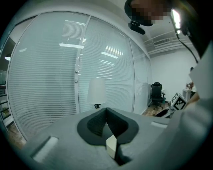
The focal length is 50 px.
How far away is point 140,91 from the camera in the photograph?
3.969ft

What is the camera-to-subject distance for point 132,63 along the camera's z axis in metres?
1.016

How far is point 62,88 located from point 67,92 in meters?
0.057

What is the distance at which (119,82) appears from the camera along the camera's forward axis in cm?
76.8

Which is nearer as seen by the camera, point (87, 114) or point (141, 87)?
point (87, 114)

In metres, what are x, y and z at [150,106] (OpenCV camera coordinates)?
(2.096, 1.050, 1.812)

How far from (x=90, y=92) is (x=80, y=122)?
0.944 ft

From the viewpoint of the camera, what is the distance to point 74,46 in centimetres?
42.6

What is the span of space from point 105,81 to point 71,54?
1.647 ft

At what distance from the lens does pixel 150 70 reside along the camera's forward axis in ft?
6.511

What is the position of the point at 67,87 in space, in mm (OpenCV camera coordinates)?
(-375, 36, 415)

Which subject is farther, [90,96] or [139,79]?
[139,79]

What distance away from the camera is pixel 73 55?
17.21 inches

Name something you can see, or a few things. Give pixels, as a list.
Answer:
- office chair (157,92)

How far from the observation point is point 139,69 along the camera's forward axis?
3.974 ft

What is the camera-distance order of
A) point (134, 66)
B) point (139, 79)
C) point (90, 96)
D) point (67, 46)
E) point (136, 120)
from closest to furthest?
point (136, 120) < point (90, 96) < point (67, 46) < point (134, 66) < point (139, 79)

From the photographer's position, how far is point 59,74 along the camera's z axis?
0.374 meters

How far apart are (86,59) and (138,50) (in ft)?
5.863
